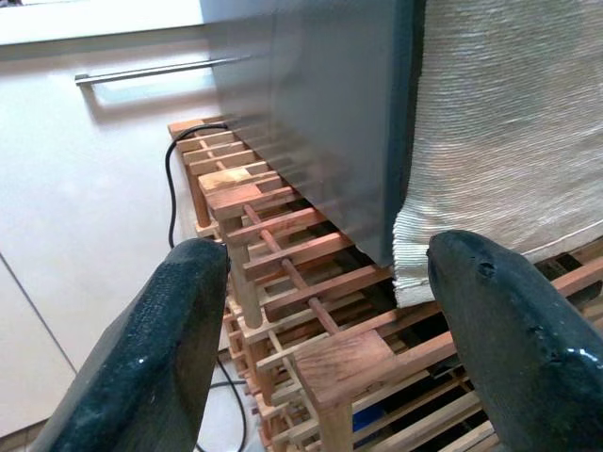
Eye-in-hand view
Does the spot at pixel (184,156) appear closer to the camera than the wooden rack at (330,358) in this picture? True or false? False
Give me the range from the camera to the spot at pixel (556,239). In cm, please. Roughly 24.1 cm.
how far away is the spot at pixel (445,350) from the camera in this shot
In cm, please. The camera is 22.7 cm from the spot at pixel (445,350).
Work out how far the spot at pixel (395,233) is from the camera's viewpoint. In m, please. About 0.217 m from the camera.
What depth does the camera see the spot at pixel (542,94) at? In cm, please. The camera is 18.0 cm from the spot at pixel (542,94).
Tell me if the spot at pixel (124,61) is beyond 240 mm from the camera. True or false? True
